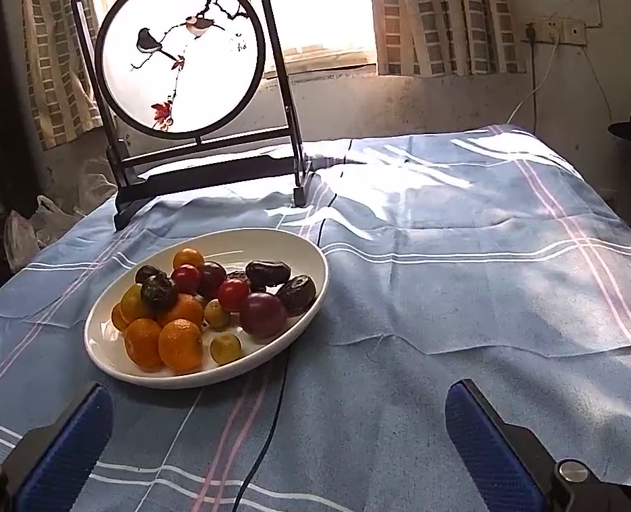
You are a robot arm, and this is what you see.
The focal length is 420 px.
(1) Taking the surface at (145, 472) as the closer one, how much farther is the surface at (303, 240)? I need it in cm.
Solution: 20.2cm, approximately.
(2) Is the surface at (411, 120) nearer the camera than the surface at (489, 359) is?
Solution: No
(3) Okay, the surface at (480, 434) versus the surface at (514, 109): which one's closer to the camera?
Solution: Should be the surface at (480, 434).
